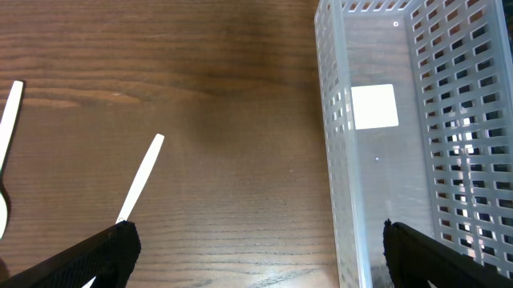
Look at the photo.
How far are the pincers' tips from the white basket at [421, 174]?
Answer: 247mm
